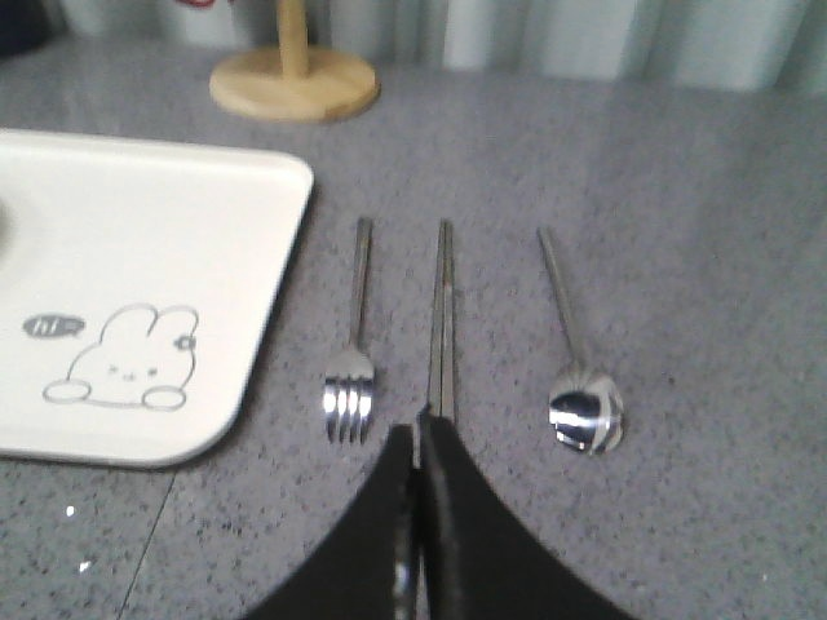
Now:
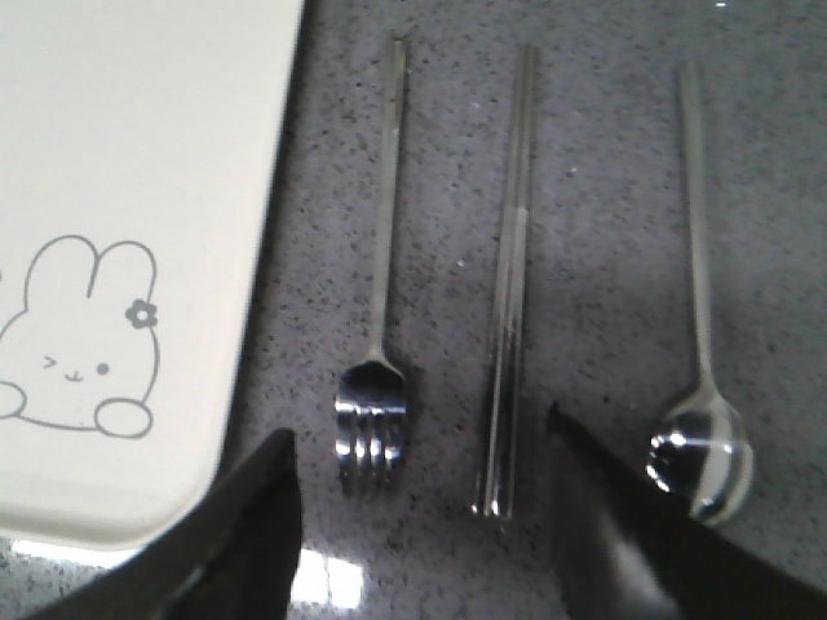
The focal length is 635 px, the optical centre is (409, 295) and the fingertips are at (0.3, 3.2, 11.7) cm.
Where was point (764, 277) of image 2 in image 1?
[611, 319]
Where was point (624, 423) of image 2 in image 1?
[530, 395]
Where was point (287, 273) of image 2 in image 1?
[290, 323]
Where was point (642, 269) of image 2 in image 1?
[531, 317]
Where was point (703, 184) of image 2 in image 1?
[562, 277]
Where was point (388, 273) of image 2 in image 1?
[359, 317]
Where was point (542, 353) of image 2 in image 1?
[468, 360]
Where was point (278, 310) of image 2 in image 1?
[282, 342]
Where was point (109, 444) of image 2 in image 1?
[151, 412]
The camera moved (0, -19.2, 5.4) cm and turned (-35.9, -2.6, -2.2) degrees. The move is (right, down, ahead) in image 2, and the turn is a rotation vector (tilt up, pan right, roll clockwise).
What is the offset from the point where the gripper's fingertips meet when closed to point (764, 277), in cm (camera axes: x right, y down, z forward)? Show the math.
Same point in image 1: (611, 319)
Lens distortion: small
Without the rotation = (611, 319) rotated by (35.9, 2.6, 2.2) degrees = (696, -121)
Shift in y = -121 - 277 = -398 px
Pixels from centre = -121 - 295 = -416 px
Depth = (focal length · move down - pixels from centre · move ahead) / shift = (635 · (-19.2) - (-416) · 5.4) / (-398) = (-12192 - (-2246.4)) / (-398) = -9945.6 / (-398) = 25.0 cm
Right of the camera ≈ 13.8 cm
Down from the camera ≈ -0.7 cm
From the fingertips = (right, down, depth) - fingertips = (13.8, -0.7, 25.0) - (0.3, 3.2, 11.7) = (13.5, -3.9, 13.3) cm
Would closing now pinch that exact spot? no
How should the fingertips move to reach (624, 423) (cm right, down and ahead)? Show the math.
Same point in image 1: (530, 395)
Lens distortion: small
Without the rotation = (530, 395) rotated by (35.9, 2.6, 2.2) degrees = (580, -23)
Shift in y = -23 - 423 = -446 px
Pixels from centre = -23 - 295 = -318 px
Depth = (focal length · move down - pixels from centre · move ahead) / shift = (635 · (-19.2) - (-318) · 5.4) / (-446) = (-12192 - (-1717.2)) / (-446) = -10474.8 / (-446) = 23.5 cm
Right of the camera = (x - centre x) · depth / focal length = (624 - 409) · 23.5 / 635 = 8.0 cm
Down from the camera = (y - centre y) · depth / focal length = (423 - 295) · 23.5 / 635 = 4.7 cm
From the fingertips = (right, down, depth) - fingertips = (8.0, 4.7, 23.5) - (0.3, 3.2, 11.7) = (7.7, 1.5, 11.8) cm
Would closing now pinch that exact spot? no
